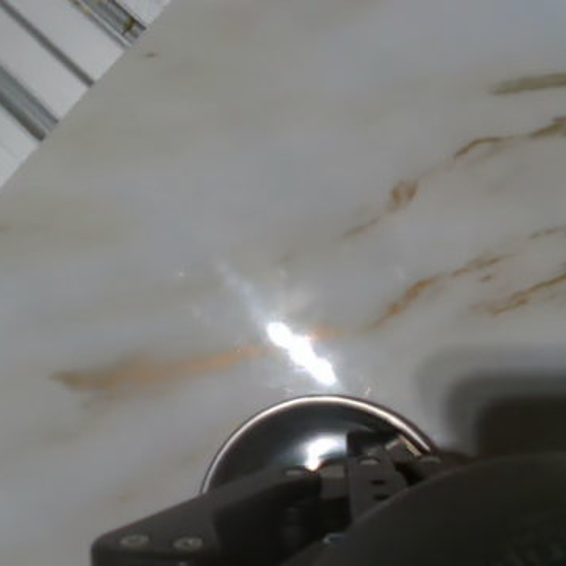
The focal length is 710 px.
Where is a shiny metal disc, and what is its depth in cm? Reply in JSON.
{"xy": [293, 434], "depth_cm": 21.2}
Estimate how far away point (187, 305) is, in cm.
23.7
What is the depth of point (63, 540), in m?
0.233
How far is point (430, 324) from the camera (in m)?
0.223
